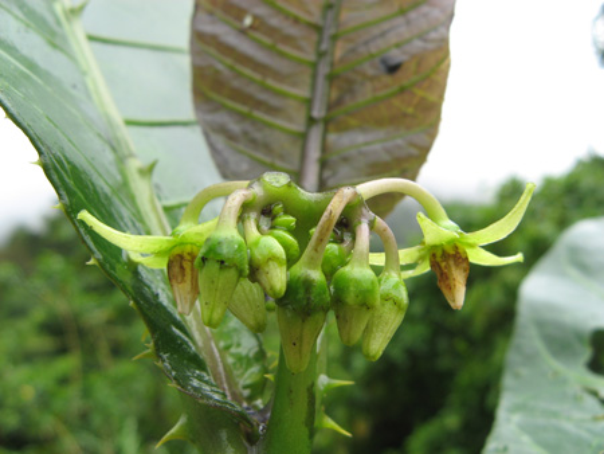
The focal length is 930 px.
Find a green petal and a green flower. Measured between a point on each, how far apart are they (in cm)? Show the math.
Green petal: at (128, 238), depth: about 13.9 cm
Green flower: at (458, 250), depth: about 14.6 cm
Difference in the image plane: about 5.1 cm
Depth difference = 14.6 - 13.9 = 0.7 cm
Total distance = sqrt(difference in the image plane^2 + depth difference^2) = sqrt(5.1^2 + 0.7^2) = 5.1 cm
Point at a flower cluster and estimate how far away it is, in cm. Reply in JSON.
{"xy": [308, 261], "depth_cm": 12.9}
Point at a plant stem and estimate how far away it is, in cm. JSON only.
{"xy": [410, 191], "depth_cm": 14.4}
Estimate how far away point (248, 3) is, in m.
0.189
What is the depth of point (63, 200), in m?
0.140
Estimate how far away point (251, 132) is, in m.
0.196
